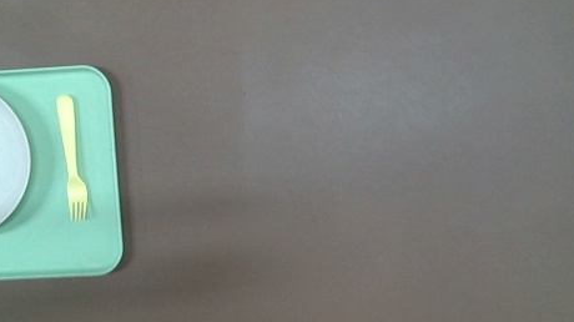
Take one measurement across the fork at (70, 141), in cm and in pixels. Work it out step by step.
Physical size ≈ 16.0 cm
Edges: (65, 95), (80, 220)
Size in pixels = √((80 − 65)² + (220 − 95)²) = 126 px
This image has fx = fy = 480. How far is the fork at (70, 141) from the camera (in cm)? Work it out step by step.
Distance = focal length × physical size ÷ size in pixels = 480 × 16.0 ÷ 126 = 61.0 cm
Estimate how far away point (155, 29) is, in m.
0.600
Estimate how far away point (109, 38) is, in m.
0.603
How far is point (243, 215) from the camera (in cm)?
61.3
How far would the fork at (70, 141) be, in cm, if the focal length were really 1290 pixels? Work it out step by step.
Distance = focal length × physical size ÷ size in pixels = 1290 × 16.0 ÷ 126 = 163.8 cm
